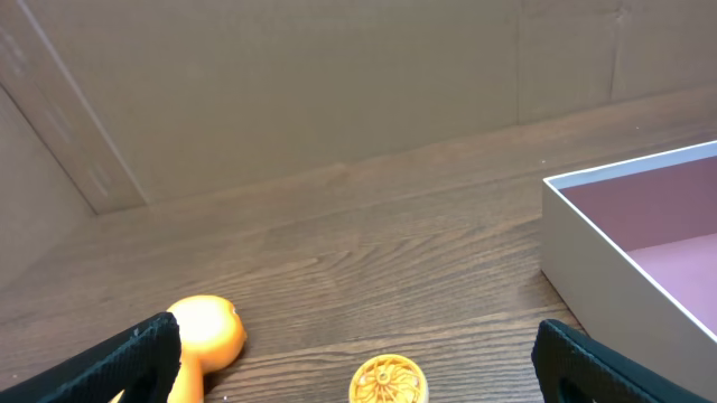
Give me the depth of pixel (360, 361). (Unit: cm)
Close to 28.1cm.
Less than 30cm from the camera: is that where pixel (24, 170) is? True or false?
false
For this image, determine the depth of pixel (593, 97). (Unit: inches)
Somewhere near 22.5in.
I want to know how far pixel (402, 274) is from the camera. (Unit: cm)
35.2cm, roughly.
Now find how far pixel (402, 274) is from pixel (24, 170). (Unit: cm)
Somewhere around 61.9cm.
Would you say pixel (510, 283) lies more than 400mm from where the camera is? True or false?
false
